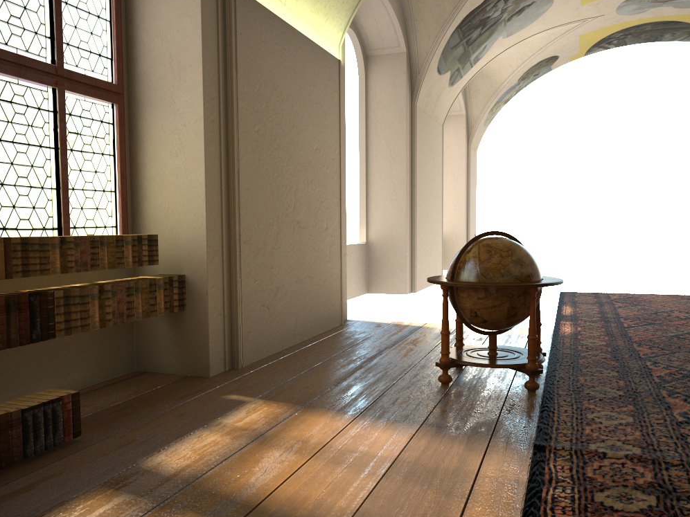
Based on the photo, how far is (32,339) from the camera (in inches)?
174

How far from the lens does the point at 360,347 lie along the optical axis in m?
7.62

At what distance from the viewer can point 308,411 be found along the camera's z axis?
4959 mm

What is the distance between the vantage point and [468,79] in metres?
16.6

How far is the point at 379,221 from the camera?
1364 cm

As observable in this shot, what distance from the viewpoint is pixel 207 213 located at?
6.07 metres

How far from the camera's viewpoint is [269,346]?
716 centimetres

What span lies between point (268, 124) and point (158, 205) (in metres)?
1.66

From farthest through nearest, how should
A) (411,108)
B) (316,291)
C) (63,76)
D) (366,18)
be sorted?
(411,108)
(366,18)
(316,291)
(63,76)

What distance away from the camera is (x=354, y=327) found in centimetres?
917

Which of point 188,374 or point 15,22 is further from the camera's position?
point 188,374

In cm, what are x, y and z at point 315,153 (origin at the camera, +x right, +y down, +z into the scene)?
(-40, -142, 839)

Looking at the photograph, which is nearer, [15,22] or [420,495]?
[420,495]

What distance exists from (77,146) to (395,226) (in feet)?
28.4

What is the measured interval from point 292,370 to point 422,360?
1468 mm

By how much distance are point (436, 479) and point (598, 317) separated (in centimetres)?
710

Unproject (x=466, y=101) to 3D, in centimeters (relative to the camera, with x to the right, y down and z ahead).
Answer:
(404, -523, 2054)

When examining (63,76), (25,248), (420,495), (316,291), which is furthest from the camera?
(316,291)

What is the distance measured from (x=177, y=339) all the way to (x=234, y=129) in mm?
2244

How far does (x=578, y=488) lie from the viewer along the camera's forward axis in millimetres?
3407

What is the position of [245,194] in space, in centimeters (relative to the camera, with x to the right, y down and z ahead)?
(-107, -68, 660)

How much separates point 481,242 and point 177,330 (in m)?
3.16

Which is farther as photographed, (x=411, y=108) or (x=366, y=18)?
(x=411, y=108)
